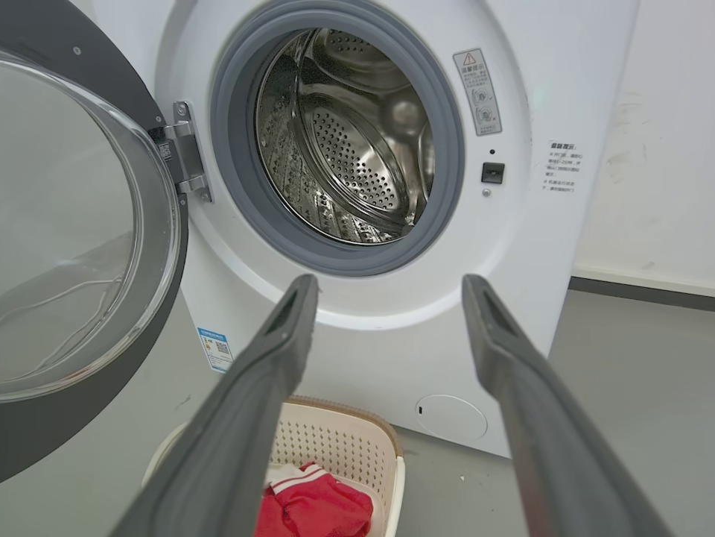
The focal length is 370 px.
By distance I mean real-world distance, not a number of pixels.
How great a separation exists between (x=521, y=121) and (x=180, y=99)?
431mm

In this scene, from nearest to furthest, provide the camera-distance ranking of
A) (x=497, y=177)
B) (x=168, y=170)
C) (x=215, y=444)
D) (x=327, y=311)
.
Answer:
(x=215, y=444), (x=497, y=177), (x=168, y=170), (x=327, y=311)

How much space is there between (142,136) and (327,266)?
0.276m

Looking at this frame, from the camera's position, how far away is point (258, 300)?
0.607m

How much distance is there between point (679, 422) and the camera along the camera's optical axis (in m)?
0.626

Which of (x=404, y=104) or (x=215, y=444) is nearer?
(x=215, y=444)

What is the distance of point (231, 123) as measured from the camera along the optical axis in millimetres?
497

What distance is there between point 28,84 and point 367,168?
0.579 metres

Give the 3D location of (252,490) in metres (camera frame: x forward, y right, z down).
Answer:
(0.069, -0.019, 0.041)

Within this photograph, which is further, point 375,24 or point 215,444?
point 375,24

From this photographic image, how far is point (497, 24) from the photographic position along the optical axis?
30.9cm

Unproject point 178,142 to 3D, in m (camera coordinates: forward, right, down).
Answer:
(0.506, -0.240, -0.169)

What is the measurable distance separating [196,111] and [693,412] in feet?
3.236

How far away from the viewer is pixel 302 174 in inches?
32.12

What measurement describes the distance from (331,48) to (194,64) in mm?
363

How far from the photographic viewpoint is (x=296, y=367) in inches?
3.66

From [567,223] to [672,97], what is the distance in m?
0.643

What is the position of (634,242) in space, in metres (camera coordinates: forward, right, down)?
(0.861, 0.687, -0.064)

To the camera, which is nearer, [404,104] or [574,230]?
[574,230]

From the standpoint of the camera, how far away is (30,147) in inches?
15.11

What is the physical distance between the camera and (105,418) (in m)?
0.742

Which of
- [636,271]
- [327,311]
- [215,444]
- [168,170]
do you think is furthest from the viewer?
[636,271]

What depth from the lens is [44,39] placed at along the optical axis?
369 millimetres
